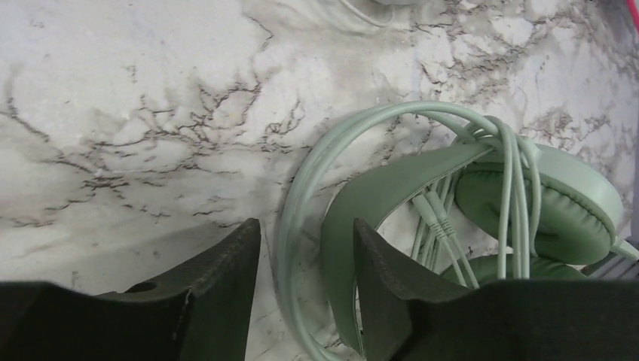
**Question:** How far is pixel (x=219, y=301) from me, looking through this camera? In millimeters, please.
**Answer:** about 85 millimeters

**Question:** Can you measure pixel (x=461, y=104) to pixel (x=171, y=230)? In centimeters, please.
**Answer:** about 23.3 centimeters

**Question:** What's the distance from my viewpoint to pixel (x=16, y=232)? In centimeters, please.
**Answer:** about 11.6 centimeters

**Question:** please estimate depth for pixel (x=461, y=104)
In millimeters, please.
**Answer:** about 264 millimeters

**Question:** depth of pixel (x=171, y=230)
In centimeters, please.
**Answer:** about 14.6 centimeters

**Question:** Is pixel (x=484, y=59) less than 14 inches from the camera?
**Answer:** yes

